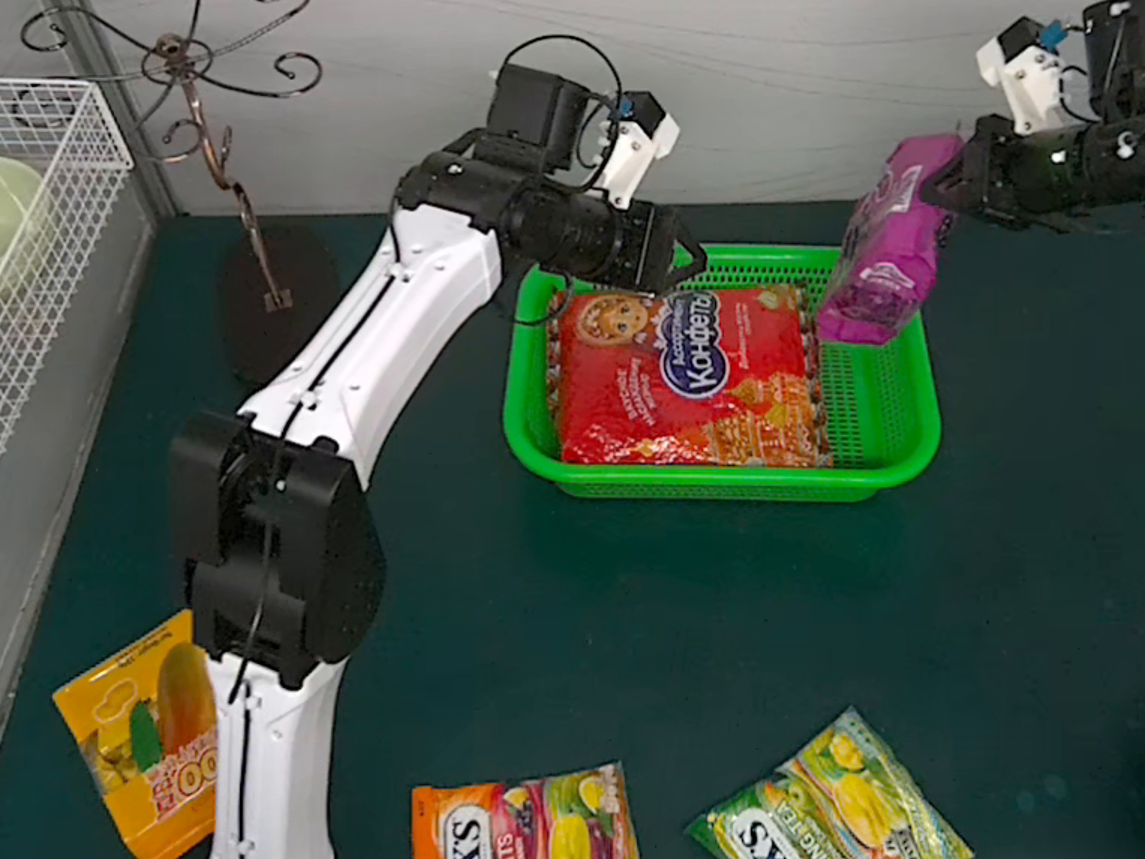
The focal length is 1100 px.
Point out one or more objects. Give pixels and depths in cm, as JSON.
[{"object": "green Fox's candy bag", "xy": [829, 840], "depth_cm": 78.9}]
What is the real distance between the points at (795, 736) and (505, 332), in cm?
42.6
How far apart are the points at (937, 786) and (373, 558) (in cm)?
50.8
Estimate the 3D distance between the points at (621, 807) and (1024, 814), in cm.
30.4
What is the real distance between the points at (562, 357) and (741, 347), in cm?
16.5
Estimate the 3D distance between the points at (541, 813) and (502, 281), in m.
0.40
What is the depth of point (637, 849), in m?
0.80
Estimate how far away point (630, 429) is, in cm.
94.1
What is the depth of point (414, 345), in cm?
60.0
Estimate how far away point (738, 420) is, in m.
0.97
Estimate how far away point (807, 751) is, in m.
0.84
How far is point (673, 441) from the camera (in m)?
0.94
